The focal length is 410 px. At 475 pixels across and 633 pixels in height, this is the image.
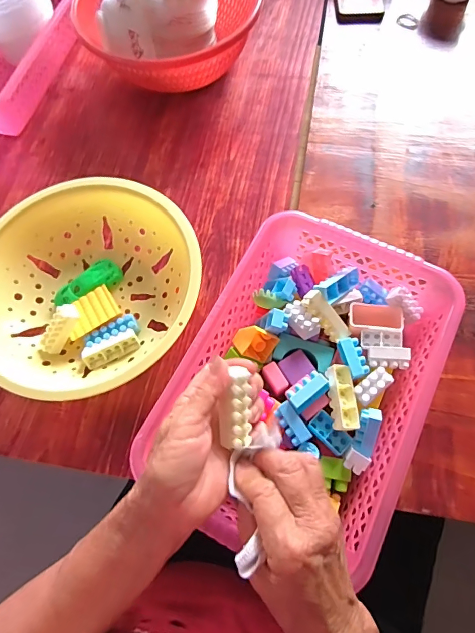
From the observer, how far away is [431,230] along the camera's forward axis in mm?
491

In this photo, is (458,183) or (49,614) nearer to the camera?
(49,614)

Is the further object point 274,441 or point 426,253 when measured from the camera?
point 426,253

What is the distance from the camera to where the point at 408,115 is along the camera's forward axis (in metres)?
0.56

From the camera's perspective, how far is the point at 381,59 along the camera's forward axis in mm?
611

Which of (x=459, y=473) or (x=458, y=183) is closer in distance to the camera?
(x=459, y=473)

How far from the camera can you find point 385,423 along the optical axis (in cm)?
38.7

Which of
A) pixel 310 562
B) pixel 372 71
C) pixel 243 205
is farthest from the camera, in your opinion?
pixel 372 71

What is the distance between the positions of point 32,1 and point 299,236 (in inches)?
19.91

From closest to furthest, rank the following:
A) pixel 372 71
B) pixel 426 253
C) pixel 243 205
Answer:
pixel 426 253 < pixel 243 205 < pixel 372 71

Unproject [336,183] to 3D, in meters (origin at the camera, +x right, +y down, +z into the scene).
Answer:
(0.134, -0.180, 0.531)

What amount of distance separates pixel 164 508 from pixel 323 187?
426 millimetres

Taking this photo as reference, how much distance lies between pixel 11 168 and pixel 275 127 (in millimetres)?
380

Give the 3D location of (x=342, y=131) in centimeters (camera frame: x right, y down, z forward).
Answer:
(15.1, -26.6, 56.2)

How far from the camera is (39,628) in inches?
11.13

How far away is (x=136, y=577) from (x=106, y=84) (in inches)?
25.83

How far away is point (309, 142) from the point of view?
557mm

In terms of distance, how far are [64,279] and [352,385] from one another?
372 mm

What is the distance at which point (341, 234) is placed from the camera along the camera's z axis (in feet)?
1.35

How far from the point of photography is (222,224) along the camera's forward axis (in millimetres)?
523

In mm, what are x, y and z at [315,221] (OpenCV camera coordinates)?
(83, -101, 418)

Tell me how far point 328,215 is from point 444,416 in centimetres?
27.5

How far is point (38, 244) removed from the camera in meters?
0.51
